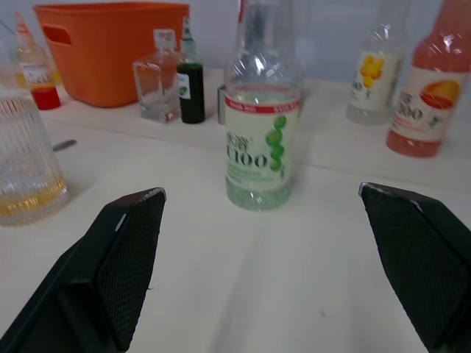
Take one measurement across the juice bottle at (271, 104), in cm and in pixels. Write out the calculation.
Physical span ≈ 6.4 cm
Edges: (224, 103), (300, 106)
Apparent span = √((300 - 224)² + (106 - 103)²) = 76 px
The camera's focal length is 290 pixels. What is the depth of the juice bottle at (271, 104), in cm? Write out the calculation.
Depth = focal length × physical span / apparent span = 290 × 6.4 / 76 = 24.4 cm
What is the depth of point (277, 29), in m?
0.209
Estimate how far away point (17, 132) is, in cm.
22.4
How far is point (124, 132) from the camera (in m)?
0.414
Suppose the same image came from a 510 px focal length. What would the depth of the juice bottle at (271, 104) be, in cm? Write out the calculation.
Depth = focal length × physical span / apparent span = 510 × 6.4 / 76 = 42.9 cm
